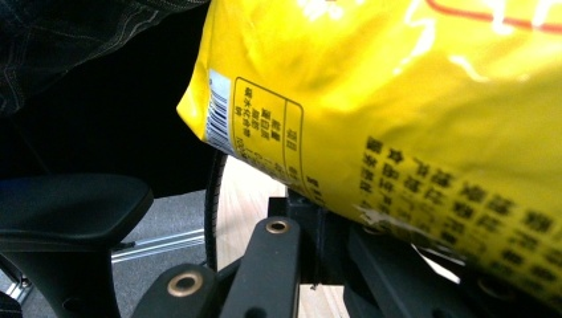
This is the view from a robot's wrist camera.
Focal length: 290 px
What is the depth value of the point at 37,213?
Approximately 25.6 centimeters.
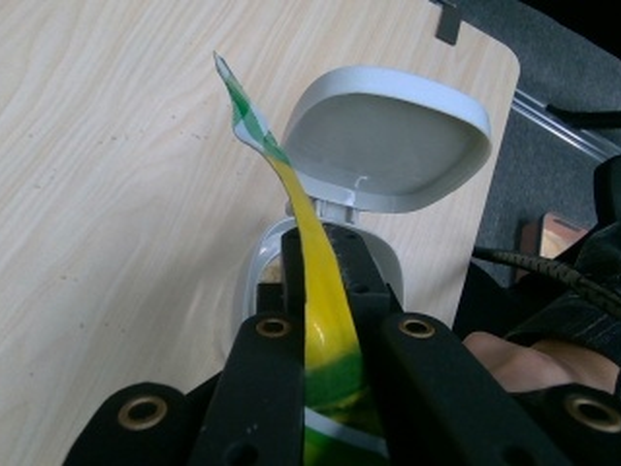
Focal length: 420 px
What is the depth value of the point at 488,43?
Approximately 42.7 centimeters.
